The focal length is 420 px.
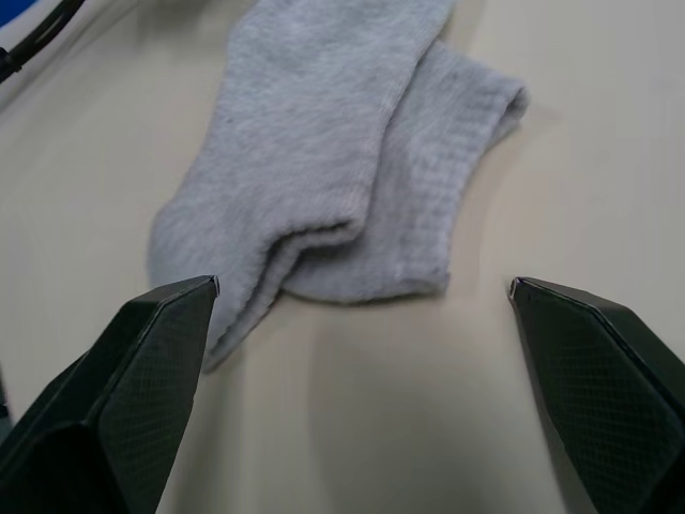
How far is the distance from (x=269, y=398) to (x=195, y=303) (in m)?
0.04

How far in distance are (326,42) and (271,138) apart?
50 mm

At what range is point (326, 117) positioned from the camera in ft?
0.42

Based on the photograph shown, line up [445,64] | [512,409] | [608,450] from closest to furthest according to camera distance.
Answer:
[608,450] → [512,409] → [445,64]

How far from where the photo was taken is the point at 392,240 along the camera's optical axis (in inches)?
4.26

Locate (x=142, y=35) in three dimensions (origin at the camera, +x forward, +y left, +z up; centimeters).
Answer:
(26.4, 12.6, 13.6)

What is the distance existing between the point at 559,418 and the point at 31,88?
0.36 metres

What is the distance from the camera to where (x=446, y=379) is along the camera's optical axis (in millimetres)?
98

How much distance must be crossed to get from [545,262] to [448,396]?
0.04 metres

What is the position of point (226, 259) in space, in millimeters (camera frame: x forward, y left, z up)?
(117, 32, -2)

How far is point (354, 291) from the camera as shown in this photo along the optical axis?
11.1 centimetres

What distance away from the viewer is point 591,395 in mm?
71

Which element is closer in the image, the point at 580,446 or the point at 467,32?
the point at 580,446

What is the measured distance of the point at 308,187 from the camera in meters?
0.11

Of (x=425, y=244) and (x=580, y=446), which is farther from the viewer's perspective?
(x=425, y=244)

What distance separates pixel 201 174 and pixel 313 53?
0.06 m

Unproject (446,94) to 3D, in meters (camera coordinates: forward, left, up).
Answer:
(0.122, -0.030, 0.046)

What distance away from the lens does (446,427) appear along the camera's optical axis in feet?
0.30

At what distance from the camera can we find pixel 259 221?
112mm

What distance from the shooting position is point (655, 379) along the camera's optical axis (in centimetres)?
5.9

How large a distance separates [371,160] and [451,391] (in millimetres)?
59

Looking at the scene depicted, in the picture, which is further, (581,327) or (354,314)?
(354,314)

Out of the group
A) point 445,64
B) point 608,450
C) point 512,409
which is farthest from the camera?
point 445,64
